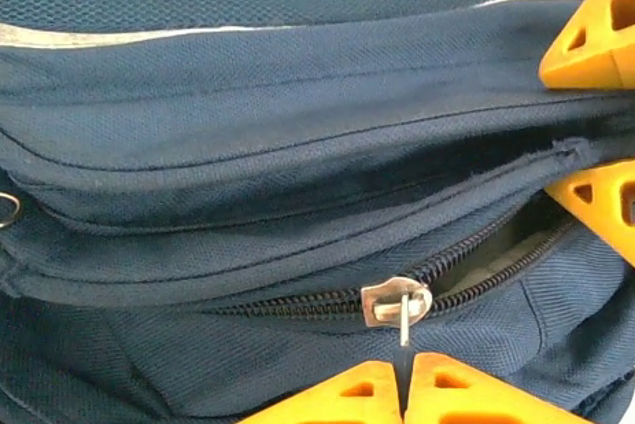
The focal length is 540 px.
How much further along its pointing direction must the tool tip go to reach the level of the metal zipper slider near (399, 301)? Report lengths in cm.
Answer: 1.3 cm.
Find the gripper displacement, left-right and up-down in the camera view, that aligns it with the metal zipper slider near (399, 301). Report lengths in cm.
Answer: 0.0 cm left, 0.8 cm up.
